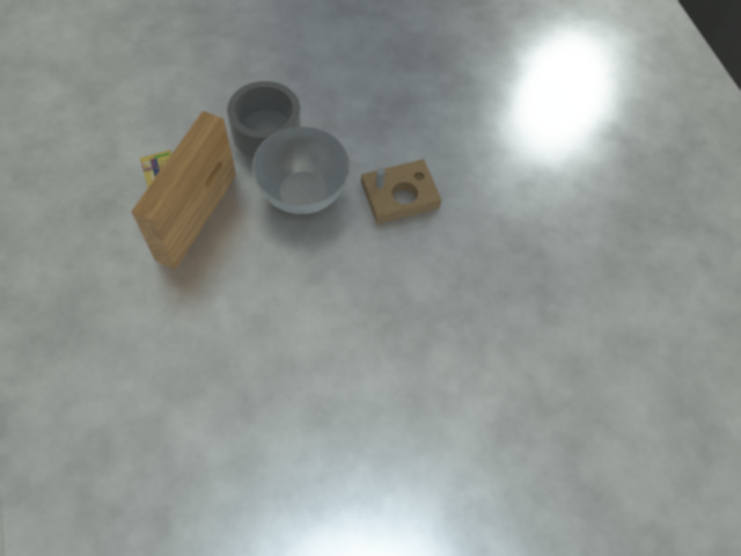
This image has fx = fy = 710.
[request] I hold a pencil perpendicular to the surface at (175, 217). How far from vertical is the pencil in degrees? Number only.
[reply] 90
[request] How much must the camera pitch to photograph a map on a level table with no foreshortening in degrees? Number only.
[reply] 27
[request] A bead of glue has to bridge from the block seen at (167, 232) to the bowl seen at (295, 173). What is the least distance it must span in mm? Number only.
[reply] 33
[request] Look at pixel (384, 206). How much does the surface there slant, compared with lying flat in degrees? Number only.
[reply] 1
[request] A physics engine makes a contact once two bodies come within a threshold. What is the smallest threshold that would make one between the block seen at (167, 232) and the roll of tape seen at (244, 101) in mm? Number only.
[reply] 33
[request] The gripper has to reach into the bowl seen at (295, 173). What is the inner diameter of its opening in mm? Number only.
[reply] 117
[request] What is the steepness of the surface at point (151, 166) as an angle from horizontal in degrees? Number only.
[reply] 0
